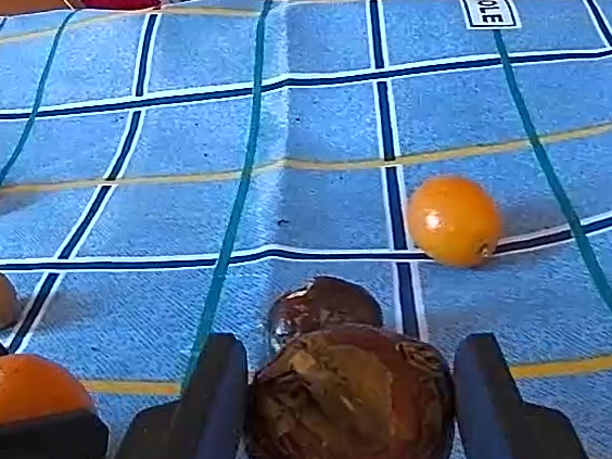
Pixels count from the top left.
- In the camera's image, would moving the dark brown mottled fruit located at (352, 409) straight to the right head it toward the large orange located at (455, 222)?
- yes
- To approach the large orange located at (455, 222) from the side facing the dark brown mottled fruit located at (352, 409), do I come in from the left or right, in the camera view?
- left
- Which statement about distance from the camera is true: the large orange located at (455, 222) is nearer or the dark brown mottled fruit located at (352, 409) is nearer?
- the dark brown mottled fruit is nearer
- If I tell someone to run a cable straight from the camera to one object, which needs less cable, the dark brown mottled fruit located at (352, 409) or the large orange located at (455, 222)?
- the dark brown mottled fruit
